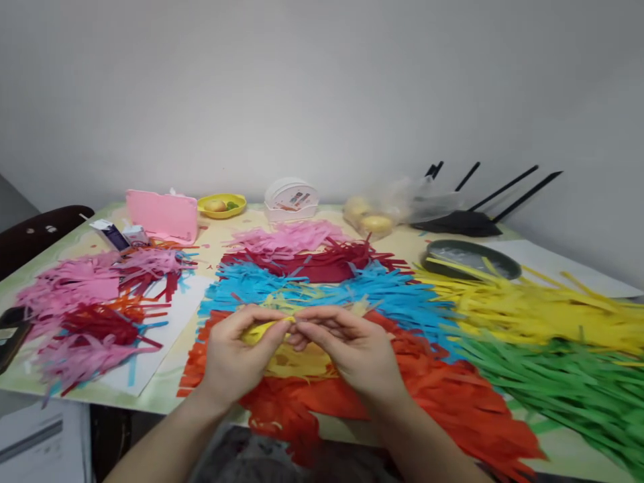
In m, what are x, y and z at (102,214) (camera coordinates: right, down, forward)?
(-0.852, -0.152, 0.612)

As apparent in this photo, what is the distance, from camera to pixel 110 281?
36.8cm

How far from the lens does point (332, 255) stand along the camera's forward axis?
63.4 cm

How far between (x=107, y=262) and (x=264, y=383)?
51.9 centimetres

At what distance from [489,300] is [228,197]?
0.781 m

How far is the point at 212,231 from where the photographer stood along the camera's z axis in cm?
64.5

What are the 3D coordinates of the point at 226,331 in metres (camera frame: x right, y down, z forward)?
(-0.085, 0.115, 0.185)

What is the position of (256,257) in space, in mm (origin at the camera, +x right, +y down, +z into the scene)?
(-166, 55, 552)

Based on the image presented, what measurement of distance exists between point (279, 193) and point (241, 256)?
293 mm

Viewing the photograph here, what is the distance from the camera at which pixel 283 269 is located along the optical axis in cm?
53.3

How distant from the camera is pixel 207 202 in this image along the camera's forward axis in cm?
68.4

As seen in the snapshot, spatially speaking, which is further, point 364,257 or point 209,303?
point 364,257

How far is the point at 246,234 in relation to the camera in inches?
24.29

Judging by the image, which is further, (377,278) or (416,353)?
(377,278)

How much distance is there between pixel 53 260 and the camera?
385 millimetres

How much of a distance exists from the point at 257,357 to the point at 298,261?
1.328ft

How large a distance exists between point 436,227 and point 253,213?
23.17 inches

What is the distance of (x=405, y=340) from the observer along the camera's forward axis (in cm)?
44.6

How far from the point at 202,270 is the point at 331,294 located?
1.037 ft

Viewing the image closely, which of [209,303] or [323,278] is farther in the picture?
[323,278]

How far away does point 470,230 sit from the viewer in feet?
2.980
